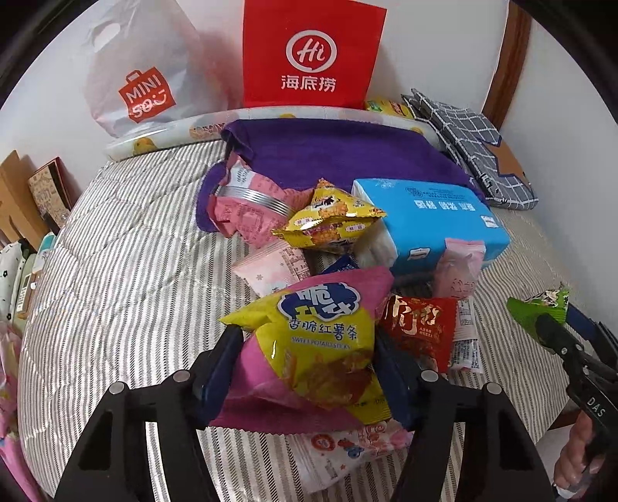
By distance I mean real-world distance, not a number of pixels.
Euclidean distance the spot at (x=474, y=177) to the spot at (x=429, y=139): 12.4 centimeters
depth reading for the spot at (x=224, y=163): 21.7 centimeters
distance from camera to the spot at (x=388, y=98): 44.3 centimeters
